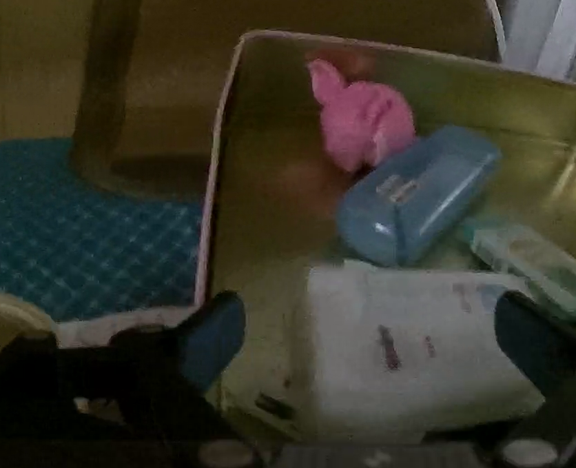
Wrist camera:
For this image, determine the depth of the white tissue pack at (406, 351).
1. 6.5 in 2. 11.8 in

1. 6.5 in

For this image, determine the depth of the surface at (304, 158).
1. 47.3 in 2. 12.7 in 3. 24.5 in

2. 12.7 in

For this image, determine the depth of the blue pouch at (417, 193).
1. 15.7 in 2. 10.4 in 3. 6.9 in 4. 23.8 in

2. 10.4 in

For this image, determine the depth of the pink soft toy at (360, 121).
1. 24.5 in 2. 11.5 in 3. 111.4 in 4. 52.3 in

2. 11.5 in

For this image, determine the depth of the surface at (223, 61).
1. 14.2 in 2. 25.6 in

1. 14.2 in

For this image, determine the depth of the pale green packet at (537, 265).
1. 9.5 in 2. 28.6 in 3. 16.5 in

1. 9.5 in

